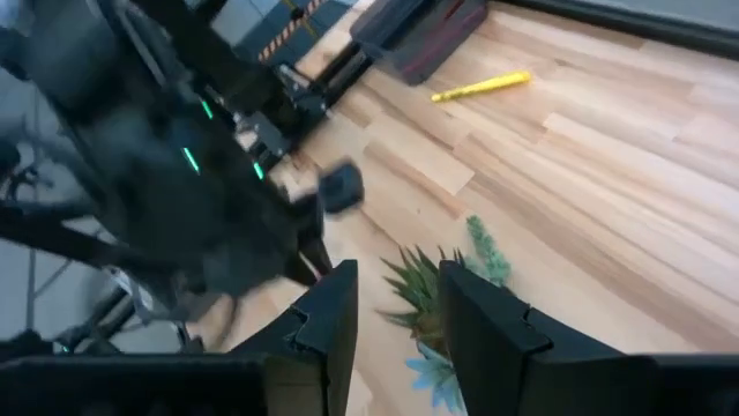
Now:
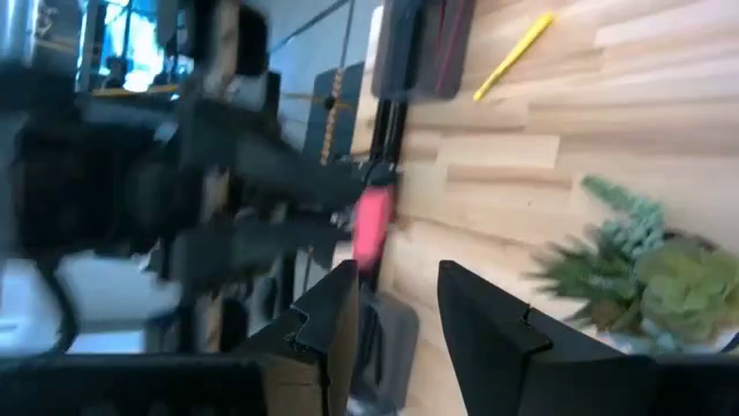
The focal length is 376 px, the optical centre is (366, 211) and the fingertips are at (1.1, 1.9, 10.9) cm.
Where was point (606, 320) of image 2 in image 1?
[424, 329]
